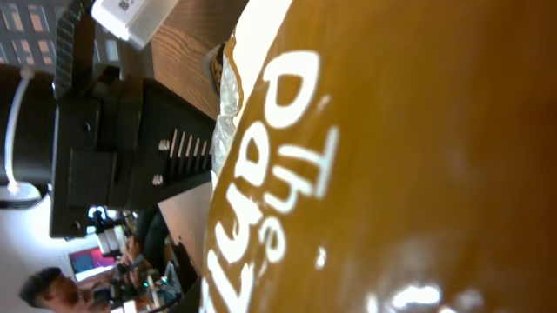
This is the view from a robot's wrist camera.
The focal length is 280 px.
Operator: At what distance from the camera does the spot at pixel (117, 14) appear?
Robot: Around 118 millimetres.
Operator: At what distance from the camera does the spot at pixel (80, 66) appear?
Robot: Around 125 millimetres.
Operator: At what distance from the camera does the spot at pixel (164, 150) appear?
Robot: Around 148 millimetres.
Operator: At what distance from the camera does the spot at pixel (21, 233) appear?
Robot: Around 2588 millimetres.
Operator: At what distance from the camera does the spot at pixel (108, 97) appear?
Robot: Around 120 millimetres.
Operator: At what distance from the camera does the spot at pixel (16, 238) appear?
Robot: Around 2578 millimetres.
